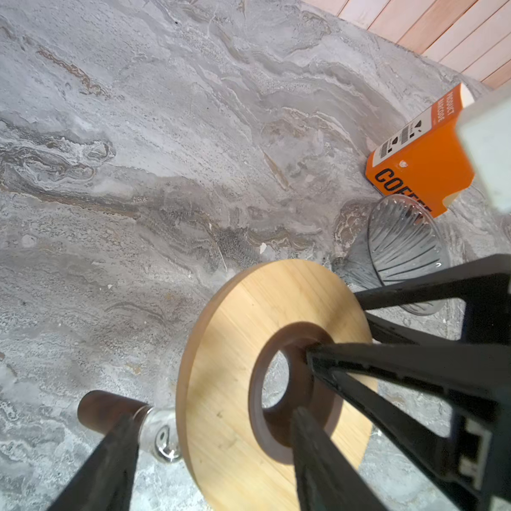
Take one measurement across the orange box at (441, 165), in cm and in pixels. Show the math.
Actual size ≈ 9.9 cm
Edge pixels: (409, 122), (461, 190)
Size in the image = √((461 − 409)² + (190 − 122)²) = 86 px
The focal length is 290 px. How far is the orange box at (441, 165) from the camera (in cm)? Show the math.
Depth = focal length × actual size / size in the image = 290 × 9.9 / 86 = 33.4 cm
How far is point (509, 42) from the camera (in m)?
0.526
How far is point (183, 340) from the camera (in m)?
0.258
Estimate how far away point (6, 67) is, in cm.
25.5
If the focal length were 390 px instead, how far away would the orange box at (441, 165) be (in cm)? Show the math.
Depth = focal length × actual size / size in the image = 390 × 9.9 / 86 = 44.9 cm
